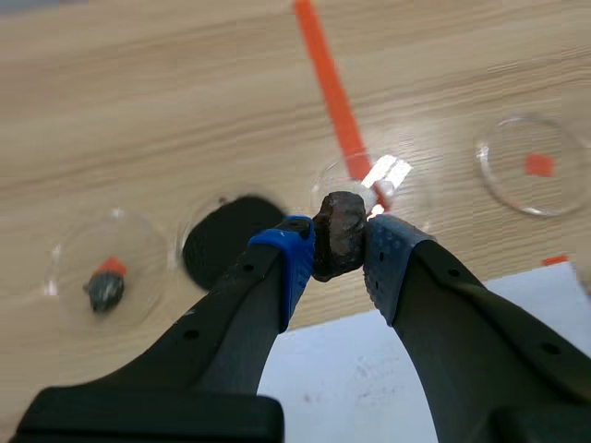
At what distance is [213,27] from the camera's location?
0.36 metres

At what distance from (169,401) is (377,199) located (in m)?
0.25

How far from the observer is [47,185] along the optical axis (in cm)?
29.5

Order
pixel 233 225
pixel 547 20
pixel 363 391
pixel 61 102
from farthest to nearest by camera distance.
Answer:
pixel 547 20 > pixel 61 102 > pixel 233 225 > pixel 363 391

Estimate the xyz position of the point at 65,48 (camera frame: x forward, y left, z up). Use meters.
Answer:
(0.350, 0.228, 0.176)

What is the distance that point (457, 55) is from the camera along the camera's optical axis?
338 mm

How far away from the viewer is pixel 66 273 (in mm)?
267

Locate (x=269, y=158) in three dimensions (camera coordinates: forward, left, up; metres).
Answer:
(0.300, 0.024, 0.058)

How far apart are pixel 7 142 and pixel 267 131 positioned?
22.5 centimetres

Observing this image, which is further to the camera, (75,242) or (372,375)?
(75,242)

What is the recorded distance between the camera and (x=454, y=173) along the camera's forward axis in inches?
11.51

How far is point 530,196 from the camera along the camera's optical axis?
28.4 cm

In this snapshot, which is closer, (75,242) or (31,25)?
(75,242)

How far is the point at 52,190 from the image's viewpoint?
0.29 metres

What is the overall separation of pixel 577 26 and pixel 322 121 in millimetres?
273

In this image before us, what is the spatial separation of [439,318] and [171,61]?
342 millimetres

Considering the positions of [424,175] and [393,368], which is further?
[424,175]

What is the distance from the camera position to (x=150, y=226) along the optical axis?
28.0 centimetres

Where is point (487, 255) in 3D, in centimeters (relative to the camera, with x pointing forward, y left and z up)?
(26.7, -13.9, -2.0)

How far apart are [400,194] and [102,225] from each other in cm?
23.3

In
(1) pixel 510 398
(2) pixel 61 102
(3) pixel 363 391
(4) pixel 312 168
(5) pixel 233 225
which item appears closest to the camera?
(1) pixel 510 398

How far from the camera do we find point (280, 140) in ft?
1.01

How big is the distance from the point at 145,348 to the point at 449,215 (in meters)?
0.24
